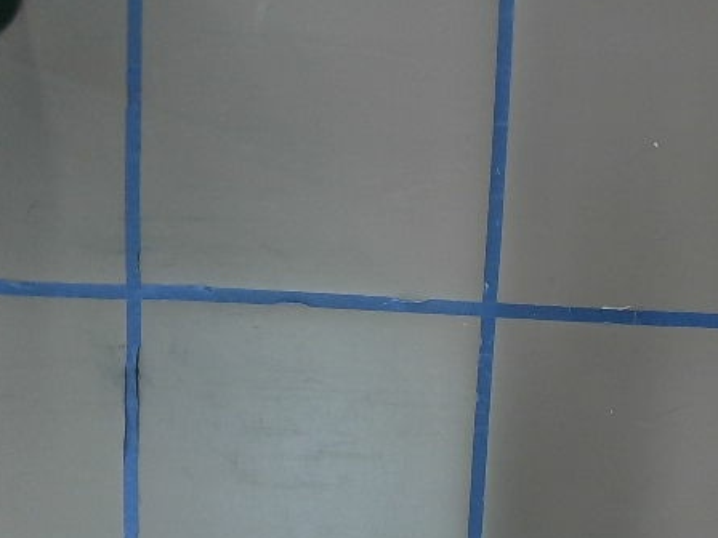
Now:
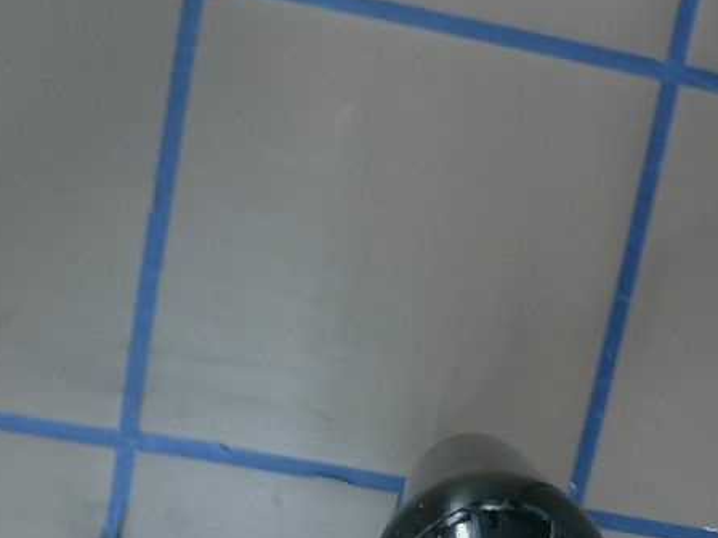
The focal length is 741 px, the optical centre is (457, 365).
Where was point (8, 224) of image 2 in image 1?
[24, 135]
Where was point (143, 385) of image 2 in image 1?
[139, 246]
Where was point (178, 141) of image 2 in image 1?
[140, 51]
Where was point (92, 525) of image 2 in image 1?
[115, 364]
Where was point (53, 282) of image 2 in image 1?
[62, 175]
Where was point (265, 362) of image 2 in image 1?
[229, 216]
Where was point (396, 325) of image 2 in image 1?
[326, 172]
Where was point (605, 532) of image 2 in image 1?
[519, 320]
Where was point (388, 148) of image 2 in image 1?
[299, 31]
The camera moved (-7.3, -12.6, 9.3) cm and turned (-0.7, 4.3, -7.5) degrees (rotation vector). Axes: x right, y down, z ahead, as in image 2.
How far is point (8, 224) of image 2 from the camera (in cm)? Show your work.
Match in image 1: (24, 135)
Lens distortion: small
Corrected for the turn = (24, 135) rotated by (0.7, -4.3, 7.5) degrees = (-19, 53)
Parallax in y = 53 - 224 = -171 px
Pixels from centre = 53 - 365 = -312 px
Depth = (focal length * move down - pixels from centre * move ahead) / parallax = (741 * (-12.6) - (-312) * 9.3) / (-171) = (-9336.6 - (-2901.6)) / (-171) = -6435 / (-171) = 37.6 cm
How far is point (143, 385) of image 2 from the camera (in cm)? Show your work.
Match in image 1: (139, 246)
Lens distortion: small
Corrected for the turn = (139, 246) rotated by (0.7, -4.3, 7.5) degrees = (90, 187)
Parallax in y = 187 - 385 = -198 px
Pixels from centre = 187 - 365 = -178 px
Depth = (focal length * move down - pixels from centre * move ahead) / parallax = (741 * (-12.6) - (-178) * 9.3) / (-198) = (-9336.6 - (-1655.4)) / (-198) = -7681.2 / (-198) = 38.8 cm
